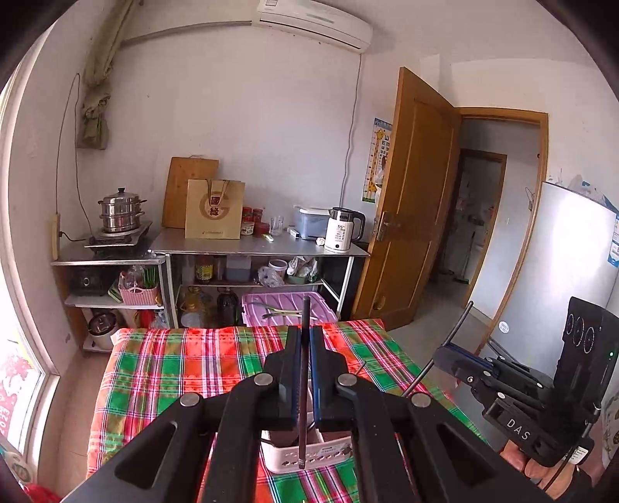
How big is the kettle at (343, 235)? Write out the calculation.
True size ≈ 24.7 cm
Endpoints: (341, 252), (348, 208)
Size in the image = √((348 − 341)² + (252 − 208)²) = 45 px
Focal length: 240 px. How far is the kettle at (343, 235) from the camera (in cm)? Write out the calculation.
Depth = focal length × true size / size in the image = 240 × 24.7 / 45 = 131.7 cm
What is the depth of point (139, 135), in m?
1.020
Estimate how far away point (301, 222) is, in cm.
148.7
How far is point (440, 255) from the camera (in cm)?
313.6
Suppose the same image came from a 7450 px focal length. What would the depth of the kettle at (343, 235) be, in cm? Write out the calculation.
Depth = focal length × true size / size in the image = 7450 × 24.7 / 45 = 4089.2 cm
